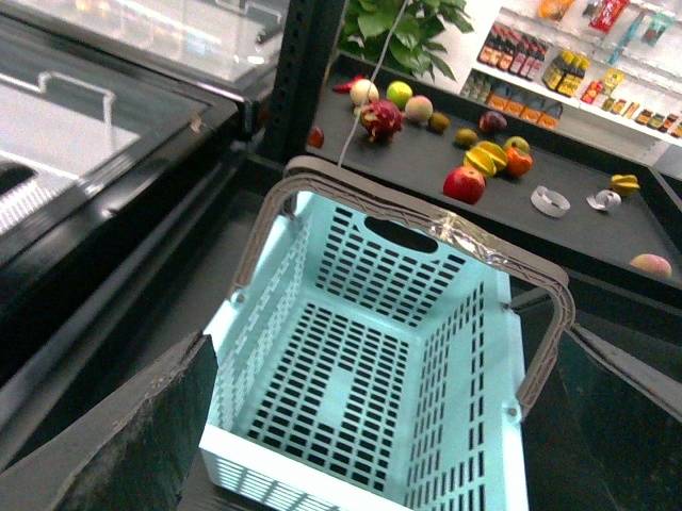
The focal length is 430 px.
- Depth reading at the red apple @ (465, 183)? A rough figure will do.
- 103 cm.
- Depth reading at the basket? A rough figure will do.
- 59 cm.
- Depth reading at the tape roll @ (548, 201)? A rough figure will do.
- 118 cm.
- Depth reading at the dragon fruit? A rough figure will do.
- 114 cm.
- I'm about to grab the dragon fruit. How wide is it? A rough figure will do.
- 11 cm.
